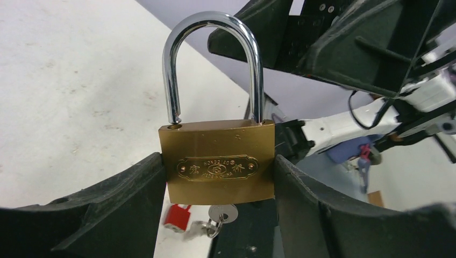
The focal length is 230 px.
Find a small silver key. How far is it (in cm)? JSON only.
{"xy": [227, 209], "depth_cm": 15.1}
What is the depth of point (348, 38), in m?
0.118
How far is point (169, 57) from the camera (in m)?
0.126
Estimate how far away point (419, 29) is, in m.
0.136
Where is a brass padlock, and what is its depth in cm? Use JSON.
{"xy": [217, 152], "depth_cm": 13.1}
